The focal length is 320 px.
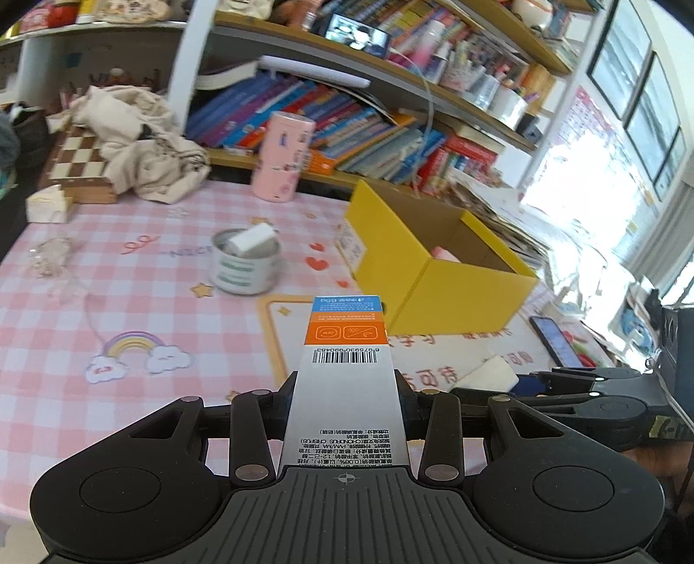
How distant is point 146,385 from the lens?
23.3 cm

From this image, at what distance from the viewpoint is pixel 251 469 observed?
0.06 m

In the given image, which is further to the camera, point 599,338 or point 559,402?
point 599,338

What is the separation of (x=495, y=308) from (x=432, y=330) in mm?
112

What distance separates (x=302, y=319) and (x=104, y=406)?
0.23 m

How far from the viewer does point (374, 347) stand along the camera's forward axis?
12.1 centimetres

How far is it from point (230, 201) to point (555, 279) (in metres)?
1.42

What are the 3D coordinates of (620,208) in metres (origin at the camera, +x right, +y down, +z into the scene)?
(2.062, -0.697, 1.736)

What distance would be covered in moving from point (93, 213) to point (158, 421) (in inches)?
18.75

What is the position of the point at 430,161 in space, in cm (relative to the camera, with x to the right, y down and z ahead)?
(22.8, -38.4, 82.3)

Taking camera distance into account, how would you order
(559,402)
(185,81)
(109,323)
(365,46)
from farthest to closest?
(365,46) > (185,81) > (109,323) > (559,402)

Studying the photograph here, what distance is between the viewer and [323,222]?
58.5 centimetres

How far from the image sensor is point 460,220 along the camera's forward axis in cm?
59.4

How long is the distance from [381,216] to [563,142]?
1.39 m

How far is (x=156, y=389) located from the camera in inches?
9.24

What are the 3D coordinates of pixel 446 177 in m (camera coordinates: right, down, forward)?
(0.280, -0.349, 0.850)

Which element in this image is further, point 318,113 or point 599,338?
point 599,338

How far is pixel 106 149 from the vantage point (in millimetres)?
354

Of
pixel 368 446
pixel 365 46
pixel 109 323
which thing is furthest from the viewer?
pixel 365 46

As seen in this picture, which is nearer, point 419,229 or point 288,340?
point 288,340

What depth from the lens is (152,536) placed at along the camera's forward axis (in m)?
0.04

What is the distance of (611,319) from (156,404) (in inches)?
113.06

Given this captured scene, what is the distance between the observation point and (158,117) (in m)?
0.41
